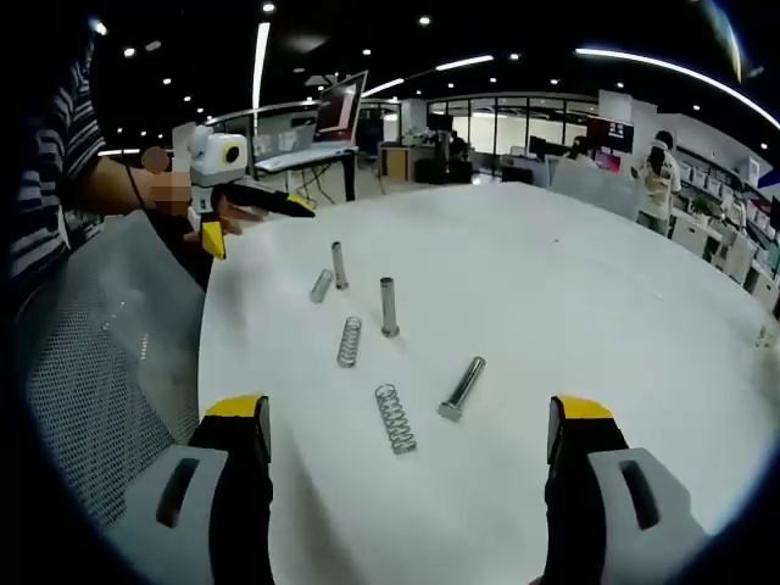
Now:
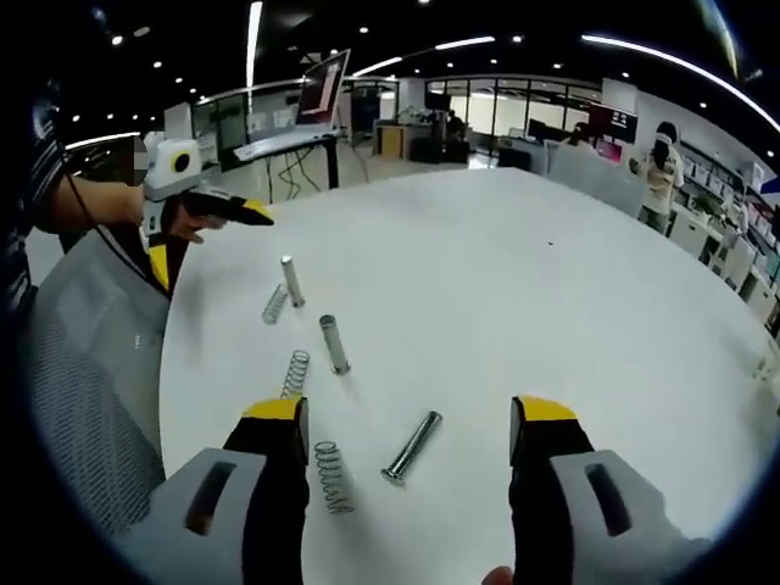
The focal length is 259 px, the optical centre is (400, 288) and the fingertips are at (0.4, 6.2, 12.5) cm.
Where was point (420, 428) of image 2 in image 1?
[469, 368]
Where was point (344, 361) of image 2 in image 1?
[394, 325]
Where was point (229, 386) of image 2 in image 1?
[278, 358]
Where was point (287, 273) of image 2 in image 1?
[335, 255]
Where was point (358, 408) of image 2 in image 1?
[411, 360]
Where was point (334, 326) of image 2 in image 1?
[391, 286]
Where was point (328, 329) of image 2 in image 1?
[386, 288]
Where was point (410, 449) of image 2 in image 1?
[463, 384]
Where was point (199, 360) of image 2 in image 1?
[242, 337]
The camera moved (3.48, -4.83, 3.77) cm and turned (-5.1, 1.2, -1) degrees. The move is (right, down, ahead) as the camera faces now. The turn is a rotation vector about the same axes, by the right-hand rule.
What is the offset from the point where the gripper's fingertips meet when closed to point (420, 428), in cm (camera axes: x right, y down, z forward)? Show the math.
Match in image 1: (469, 368)
Lens distortion: too large to triangulate
Depth ≈ 15.9 cm
Right of the camera ≈ 1.3 cm
Down from the camera ≈ 9.5 cm
Offset = (right, down, depth) - fingertips = (1.3, 9.5, 15.9) - (0.4, 6.2, 12.5) = (0.9, 3.3, 3.4) cm
Between the fingers? no
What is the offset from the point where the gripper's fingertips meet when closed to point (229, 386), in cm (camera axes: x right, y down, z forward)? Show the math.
Match in image 1: (278, 358)
Lens distortion: too large to triangulate
Depth ≈ 18.2 cm
Right of the camera ≈ -15.2 cm
Down from the camera ≈ 8.8 cm
Offset = (right, down, depth) - fingertips = (-15.2, 8.8, 18.2) - (0.4, 6.2, 12.5) = (-15.6, 2.6, 5.7) cm
Between the fingers? no
